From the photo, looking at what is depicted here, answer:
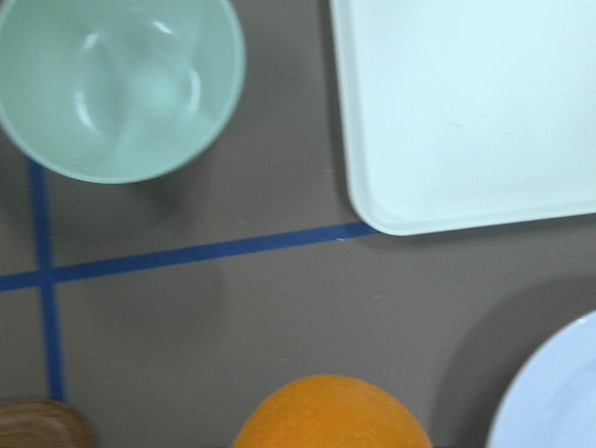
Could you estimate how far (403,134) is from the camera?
29.7 cm

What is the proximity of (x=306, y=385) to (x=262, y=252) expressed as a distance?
129mm

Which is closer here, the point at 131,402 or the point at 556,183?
the point at 131,402

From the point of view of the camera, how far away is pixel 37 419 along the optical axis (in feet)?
0.87

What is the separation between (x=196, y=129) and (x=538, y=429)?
27.6cm

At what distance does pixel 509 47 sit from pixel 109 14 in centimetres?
26.4

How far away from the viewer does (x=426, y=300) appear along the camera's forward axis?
11.49 inches

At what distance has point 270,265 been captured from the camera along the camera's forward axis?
0.940 feet

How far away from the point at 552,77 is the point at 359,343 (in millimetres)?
224

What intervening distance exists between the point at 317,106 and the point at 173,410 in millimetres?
212

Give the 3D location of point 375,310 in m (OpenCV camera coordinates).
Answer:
(0.050, 0.055, 0.289)

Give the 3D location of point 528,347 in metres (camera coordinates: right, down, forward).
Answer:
(0.151, 0.081, 0.294)

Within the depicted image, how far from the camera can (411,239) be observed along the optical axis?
0.29m

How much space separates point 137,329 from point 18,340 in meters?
0.07

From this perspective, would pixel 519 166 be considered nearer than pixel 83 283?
No

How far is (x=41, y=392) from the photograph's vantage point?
0.27 metres

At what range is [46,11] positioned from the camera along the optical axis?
0.26 meters

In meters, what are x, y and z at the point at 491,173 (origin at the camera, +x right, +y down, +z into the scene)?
(0.129, -0.034, 0.300)

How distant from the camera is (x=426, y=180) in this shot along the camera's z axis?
11.65 inches

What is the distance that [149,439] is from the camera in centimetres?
27.4
